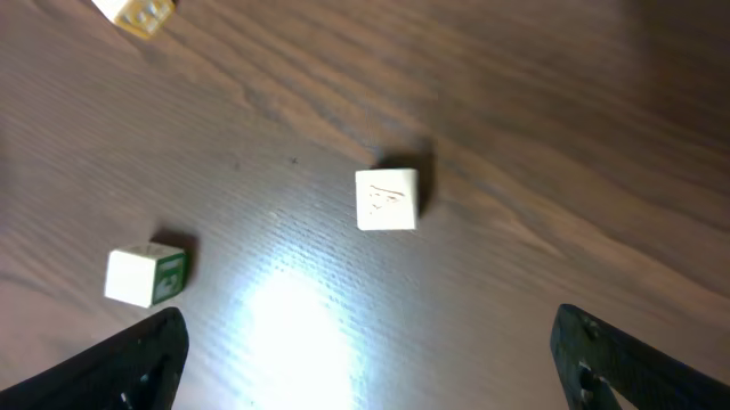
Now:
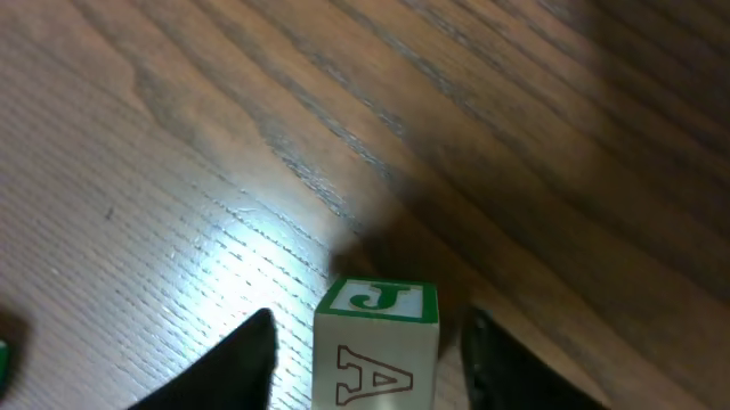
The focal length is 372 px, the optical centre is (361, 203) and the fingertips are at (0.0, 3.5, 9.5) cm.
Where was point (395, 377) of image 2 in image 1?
[395, 196]
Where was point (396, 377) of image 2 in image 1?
[396, 196]
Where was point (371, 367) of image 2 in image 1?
[384, 193]
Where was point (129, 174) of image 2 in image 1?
[246, 144]
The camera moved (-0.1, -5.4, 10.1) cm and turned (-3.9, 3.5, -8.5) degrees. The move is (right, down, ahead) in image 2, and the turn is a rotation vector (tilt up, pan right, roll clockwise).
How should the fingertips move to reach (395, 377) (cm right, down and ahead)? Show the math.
In image 1: (395, 196)
Lens distortion: small
Without the rotation = (395, 196) rotated by (3.9, -3.5, 8.5) degrees = (375, 174)
Parallax in y = 174 − 377 = -203 px
Pixels from centre = 174 − 203 = -29 px
Depth = (focal length × move down − pixels from centre × move ahead) ÷ parallax = (372 × (-5.4) − (-29) × 10.1) ÷ (-203) = (-2008.8 − (-292.9)) ÷ (-203) = -1715.9 ÷ (-203) = 8.5 cm
Right of the camera = (x − centre x) × depth ÷ focal length = (395 − 361) × 8.5 ÷ 372 = 0.8 cm
Down from the camera = (y − centre y) × depth ÷ focal length = (377 − 203) × 8.5 ÷ 372 = 4.0 cm
Offset = (right, down, depth) − fingertips = (0.8, 4.0, 8.5) − (0.0, 3.5, 9.5) = (0.8, 0.5, -1.0) cm
Between the fingers? yes
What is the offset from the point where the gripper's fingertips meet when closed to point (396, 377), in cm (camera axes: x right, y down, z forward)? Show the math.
In image 1: (396, 196)
Lens distortion: small
Without the rotation = (396, 196) rotated by (3.9, -3.5, 8.5) degrees = (376, 174)
Parallax in y = 174 − 377 = -203 px
Pixels from centre = 174 − 203 = -29 px
Depth = (focal length × move down − pixels from centre × move ahead) ÷ parallax = (372 × (-5.4) − (-29) × 10.1) ÷ (-203) = (-2008.8 − (-292.9)) ÷ (-203) = -1715.9 ÷ (-203) = 8.5 cm
Right of the camera = (x − centre x) × depth ÷ focal length = (396 − 361) × 8.5 ÷ 372 = 0.8 cm
Down from the camera = (y − centre y) × depth ÷ focal length = (377 − 203) × 8.5 ÷ 372 = 4.0 cm
Offset = (right, down, depth) − fingertips = (0.8, 4.0, 8.5) − (0.0, 3.5, 9.5) = (0.8, 0.5, -1.0) cm
Between the fingers? yes
